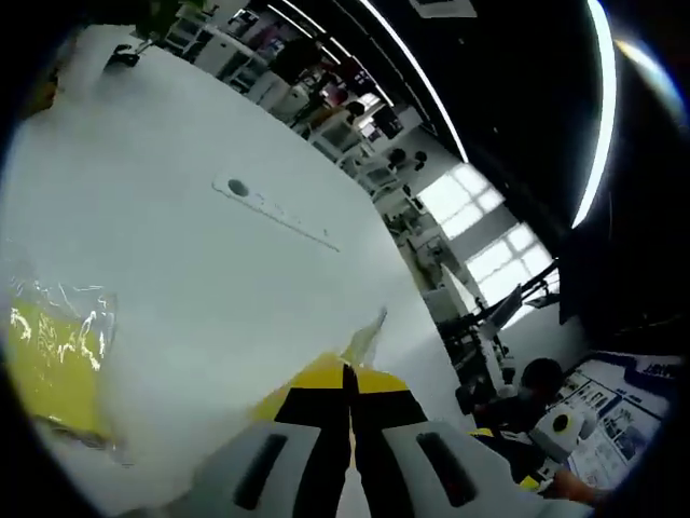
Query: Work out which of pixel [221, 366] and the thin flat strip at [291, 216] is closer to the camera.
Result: pixel [221, 366]
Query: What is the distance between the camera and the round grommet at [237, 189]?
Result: ~33.8 cm
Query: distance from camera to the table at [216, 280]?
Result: ~22.1 cm
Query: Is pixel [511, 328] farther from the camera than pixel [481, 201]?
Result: no
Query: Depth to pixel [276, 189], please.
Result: ~44.4 cm
